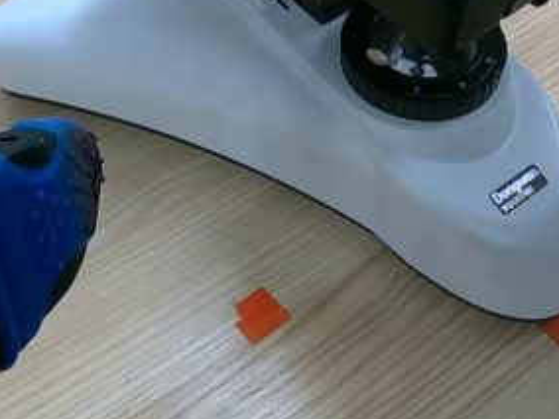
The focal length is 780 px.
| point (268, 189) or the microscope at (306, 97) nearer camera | microscope at (306, 97) |
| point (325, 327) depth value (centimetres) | 32.5 |
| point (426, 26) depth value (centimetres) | 18.3 |
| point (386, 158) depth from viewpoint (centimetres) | 29.1 |
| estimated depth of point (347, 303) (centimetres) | 33.1 |
